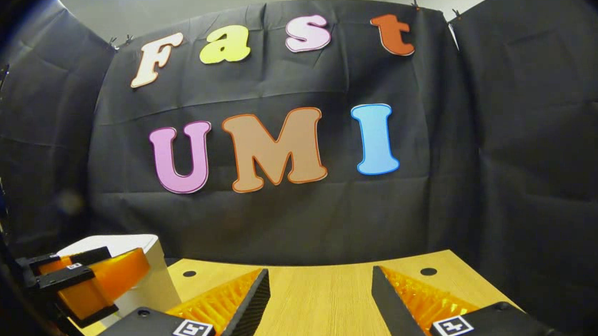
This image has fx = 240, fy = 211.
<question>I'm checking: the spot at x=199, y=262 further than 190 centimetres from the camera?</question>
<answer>Nope</answer>
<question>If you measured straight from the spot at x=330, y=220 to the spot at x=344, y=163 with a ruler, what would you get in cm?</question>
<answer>23.2 centimetres</answer>
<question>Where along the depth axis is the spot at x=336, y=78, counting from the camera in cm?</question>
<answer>79.6 centimetres</answer>
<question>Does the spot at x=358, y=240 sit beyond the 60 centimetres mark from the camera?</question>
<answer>Yep</answer>
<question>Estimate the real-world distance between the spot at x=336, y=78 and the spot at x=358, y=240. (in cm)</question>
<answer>67.1 centimetres</answer>
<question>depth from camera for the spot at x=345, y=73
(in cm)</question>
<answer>79.1 centimetres</answer>
